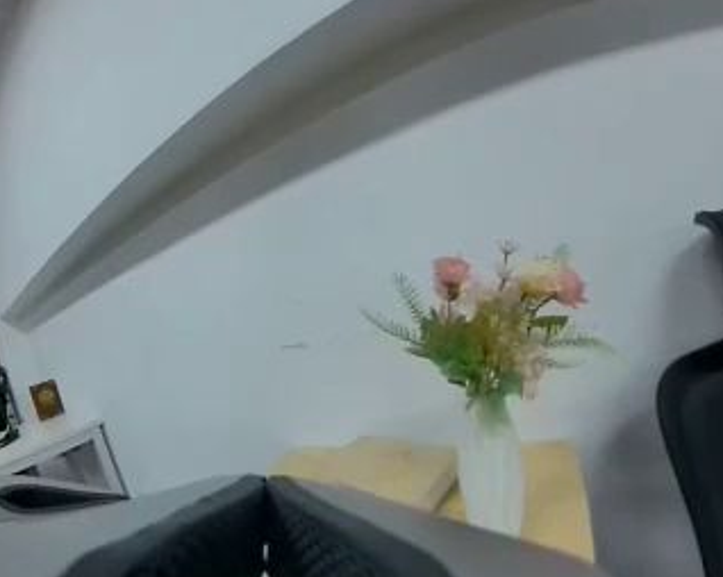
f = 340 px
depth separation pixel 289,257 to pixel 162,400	28.5 cm
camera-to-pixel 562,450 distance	54.7 cm
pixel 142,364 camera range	107.2 cm
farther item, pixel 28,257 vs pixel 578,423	pixel 28,257
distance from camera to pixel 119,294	107.3 cm
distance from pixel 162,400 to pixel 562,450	117.0 cm
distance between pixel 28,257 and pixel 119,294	63.7 cm
